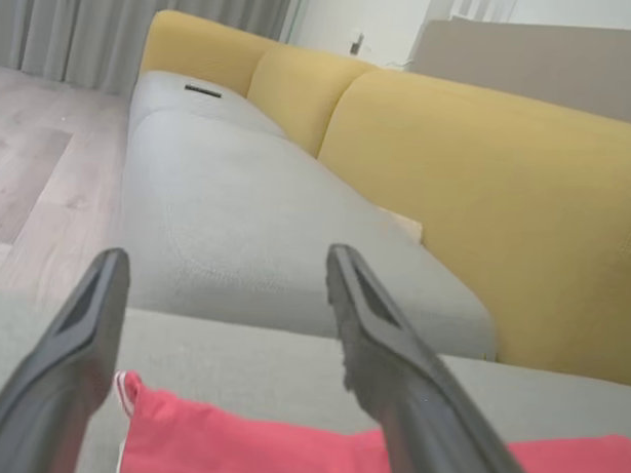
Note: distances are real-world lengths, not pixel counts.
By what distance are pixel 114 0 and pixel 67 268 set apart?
108.78 inches

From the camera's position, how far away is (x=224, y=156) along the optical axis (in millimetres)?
1080

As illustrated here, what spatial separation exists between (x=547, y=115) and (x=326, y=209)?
43.8cm

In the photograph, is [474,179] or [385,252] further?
[474,179]

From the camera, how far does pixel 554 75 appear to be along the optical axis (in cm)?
134.7

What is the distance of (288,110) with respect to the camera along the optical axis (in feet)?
6.88

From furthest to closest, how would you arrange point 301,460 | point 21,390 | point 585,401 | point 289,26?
point 289,26, point 585,401, point 301,460, point 21,390

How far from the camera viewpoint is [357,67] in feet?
5.85

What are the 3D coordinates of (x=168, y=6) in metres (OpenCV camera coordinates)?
(-1.005, -1.600, 3.302)

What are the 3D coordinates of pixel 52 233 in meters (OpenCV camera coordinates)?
(-0.702, -0.007, 1.250)

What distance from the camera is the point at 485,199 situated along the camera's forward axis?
102.0cm

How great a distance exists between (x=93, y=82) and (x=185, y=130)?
2.57 meters

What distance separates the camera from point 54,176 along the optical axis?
1.62 metres

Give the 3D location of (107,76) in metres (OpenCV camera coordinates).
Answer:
(-1.474, -1.147, 3.348)

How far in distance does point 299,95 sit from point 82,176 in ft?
2.98

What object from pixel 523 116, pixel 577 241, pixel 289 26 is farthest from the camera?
pixel 289 26

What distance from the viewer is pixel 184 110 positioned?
61.18 inches

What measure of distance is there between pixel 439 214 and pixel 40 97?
244.7 cm

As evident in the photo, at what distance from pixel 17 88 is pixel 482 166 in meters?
2.65

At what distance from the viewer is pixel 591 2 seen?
1632 millimetres

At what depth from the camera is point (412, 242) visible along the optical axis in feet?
3.38

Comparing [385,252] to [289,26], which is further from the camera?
[289,26]

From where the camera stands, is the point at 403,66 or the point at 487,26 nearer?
the point at 487,26
